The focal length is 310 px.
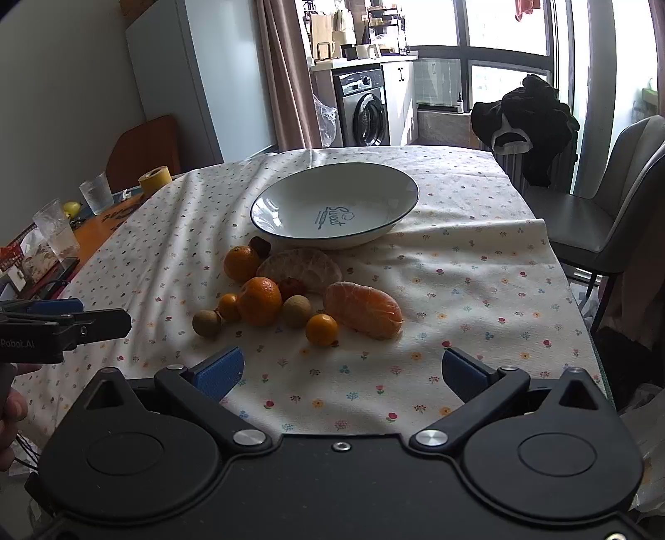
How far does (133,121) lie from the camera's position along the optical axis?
1.129 meters

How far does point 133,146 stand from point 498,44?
277.5cm

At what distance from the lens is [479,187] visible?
0.420 metres

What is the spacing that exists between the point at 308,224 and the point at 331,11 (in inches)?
107.71

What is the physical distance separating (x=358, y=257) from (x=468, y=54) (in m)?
2.795

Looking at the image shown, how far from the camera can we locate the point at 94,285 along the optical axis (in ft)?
1.208

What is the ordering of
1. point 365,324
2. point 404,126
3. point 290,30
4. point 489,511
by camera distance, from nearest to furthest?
point 489,511 < point 365,324 < point 290,30 < point 404,126

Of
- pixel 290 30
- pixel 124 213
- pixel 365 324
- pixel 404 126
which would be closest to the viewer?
pixel 365 324

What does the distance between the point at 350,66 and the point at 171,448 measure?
2020mm

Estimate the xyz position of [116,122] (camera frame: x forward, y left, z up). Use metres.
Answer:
(1.055, 1.070, 0.720)

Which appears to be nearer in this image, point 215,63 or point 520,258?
point 520,258

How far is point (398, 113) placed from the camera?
2266mm

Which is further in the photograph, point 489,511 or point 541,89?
point 541,89

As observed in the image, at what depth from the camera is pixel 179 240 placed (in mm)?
408

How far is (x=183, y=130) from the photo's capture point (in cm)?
108.8

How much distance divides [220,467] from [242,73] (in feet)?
4.518

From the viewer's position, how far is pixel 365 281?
29.6 centimetres

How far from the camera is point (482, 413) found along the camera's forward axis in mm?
64

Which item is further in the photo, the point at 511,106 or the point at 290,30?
the point at 290,30

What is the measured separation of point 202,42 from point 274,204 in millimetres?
971

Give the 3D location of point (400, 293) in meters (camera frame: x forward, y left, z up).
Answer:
(0.279, -0.054, -0.018)

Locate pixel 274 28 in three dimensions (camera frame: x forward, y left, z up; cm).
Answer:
(101.7, 28.9, 106.9)

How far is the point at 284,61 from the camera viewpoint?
3.673 ft
